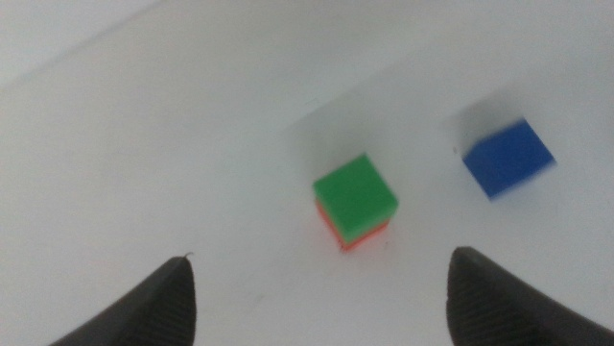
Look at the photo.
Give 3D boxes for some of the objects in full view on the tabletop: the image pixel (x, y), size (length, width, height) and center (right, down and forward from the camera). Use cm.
1. blue cube: [508, 157], [5.3, 4.8, 5.5], [18.5, -0.9, 41.2] cm

